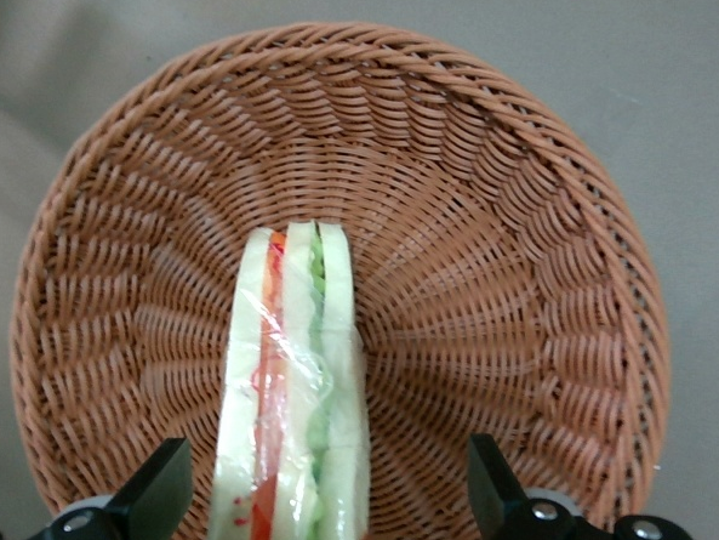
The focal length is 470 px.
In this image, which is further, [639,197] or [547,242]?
[639,197]

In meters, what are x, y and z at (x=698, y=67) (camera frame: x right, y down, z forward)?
(0.168, -0.100, 0.231)

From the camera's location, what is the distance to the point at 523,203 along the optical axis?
21.4cm

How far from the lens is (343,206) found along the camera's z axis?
0.787 ft

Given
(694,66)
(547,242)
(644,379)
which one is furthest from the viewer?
(694,66)

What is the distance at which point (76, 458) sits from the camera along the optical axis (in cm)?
23.6

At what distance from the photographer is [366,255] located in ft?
0.791

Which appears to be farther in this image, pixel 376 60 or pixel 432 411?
pixel 432 411

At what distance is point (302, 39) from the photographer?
20.1 centimetres

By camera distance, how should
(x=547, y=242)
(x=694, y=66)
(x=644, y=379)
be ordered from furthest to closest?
(x=694, y=66)
(x=547, y=242)
(x=644, y=379)

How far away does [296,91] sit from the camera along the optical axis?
0.220 meters

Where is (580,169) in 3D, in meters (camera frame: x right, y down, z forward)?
(0.088, -0.040, 0.186)

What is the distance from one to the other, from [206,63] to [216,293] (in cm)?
11.3

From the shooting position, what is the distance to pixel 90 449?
24.1cm

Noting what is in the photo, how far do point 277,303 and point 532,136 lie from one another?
123 mm

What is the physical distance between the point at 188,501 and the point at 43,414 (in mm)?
133

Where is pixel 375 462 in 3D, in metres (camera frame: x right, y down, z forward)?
(0.008, 0.100, 0.244)

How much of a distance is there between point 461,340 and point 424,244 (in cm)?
5.1

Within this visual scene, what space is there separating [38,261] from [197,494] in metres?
0.149

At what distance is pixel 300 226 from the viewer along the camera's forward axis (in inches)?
8.92

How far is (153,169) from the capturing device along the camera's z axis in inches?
9.31

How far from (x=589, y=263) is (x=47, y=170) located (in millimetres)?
306
